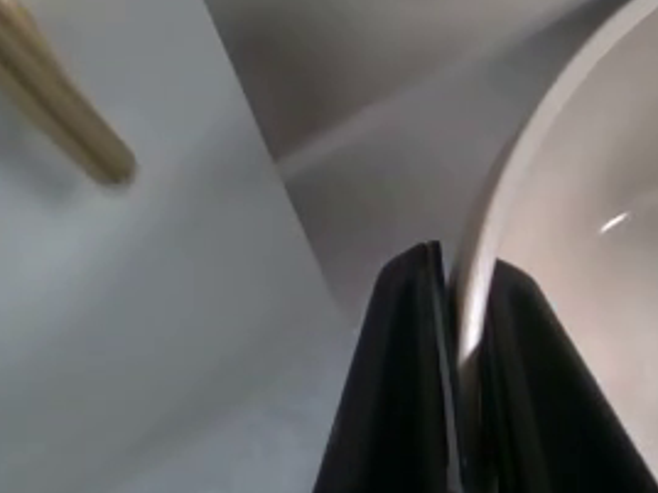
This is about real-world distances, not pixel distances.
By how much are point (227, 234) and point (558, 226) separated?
8.11 inches

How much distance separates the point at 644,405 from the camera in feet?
0.541

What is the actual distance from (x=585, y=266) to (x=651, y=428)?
3.9 cm

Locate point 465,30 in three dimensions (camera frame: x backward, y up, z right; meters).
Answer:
(-0.378, 0.100, 0.064)

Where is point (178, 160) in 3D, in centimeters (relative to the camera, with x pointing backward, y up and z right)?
(-26.7, 2.7, -4.8)

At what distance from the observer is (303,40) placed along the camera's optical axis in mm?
378

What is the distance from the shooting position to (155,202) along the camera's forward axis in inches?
11.08

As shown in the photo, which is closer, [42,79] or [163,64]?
[42,79]

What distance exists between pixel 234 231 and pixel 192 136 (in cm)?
9.0

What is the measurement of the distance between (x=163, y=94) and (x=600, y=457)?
0.599ft

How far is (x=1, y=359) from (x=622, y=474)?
0.948 ft

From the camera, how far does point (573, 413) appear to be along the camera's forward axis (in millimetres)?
83

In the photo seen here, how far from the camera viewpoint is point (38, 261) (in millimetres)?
270

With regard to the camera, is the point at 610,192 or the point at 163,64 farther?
the point at 163,64

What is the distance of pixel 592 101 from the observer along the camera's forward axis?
0.441ft

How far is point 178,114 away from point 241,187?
0.069 m

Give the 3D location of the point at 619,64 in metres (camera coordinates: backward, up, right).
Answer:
(-0.127, 0.029, 0.047)

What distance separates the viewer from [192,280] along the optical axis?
1.199 feet

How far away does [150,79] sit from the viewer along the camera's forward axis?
0.224 m

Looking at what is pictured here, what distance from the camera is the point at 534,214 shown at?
147 millimetres
